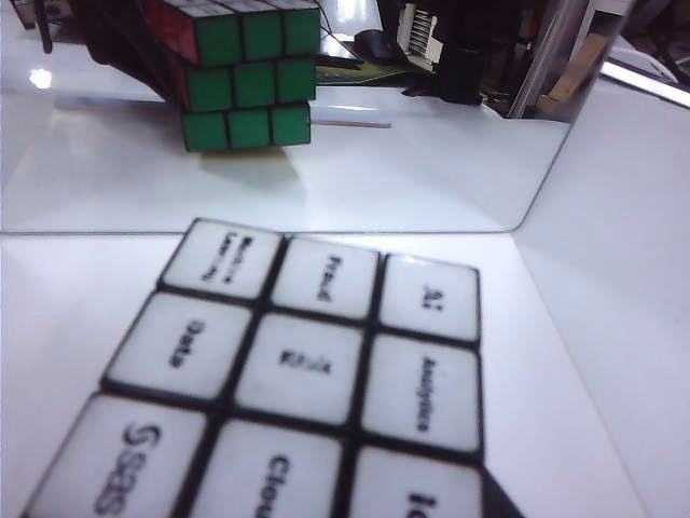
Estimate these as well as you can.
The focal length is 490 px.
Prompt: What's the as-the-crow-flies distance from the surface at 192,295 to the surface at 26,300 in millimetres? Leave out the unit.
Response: 92

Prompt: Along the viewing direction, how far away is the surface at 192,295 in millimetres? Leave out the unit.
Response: 84

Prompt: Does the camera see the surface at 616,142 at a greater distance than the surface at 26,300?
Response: yes

